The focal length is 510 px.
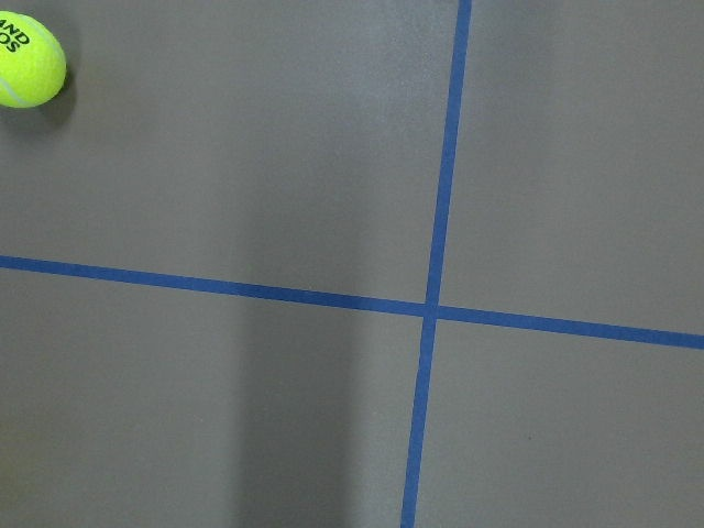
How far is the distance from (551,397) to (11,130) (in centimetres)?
48.0

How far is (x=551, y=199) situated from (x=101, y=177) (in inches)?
13.94

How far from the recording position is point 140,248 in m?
0.406

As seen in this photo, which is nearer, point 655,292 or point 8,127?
point 655,292

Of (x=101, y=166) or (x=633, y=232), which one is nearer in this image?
(x=633, y=232)

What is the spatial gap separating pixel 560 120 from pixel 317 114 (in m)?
0.185

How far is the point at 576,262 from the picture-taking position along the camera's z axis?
37.9 cm

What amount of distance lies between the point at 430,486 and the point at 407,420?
5.2 centimetres

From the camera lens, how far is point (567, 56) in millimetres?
383

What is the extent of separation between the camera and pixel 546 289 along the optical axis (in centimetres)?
38.0

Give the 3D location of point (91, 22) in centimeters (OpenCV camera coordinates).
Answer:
(-21.3, -19.6, 41.4)

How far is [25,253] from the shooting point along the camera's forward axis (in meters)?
0.413

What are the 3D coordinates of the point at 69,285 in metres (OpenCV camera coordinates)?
(-0.228, 0.019, 0.409)

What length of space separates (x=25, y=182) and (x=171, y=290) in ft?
0.501

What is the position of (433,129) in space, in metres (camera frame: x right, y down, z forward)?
(0.063, -0.102, 0.390)

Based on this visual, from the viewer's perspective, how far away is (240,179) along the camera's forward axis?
401mm

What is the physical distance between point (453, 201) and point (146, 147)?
24.7 cm

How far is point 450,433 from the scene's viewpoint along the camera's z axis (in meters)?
0.383

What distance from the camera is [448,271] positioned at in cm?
38.6

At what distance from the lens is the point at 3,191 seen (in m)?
0.416
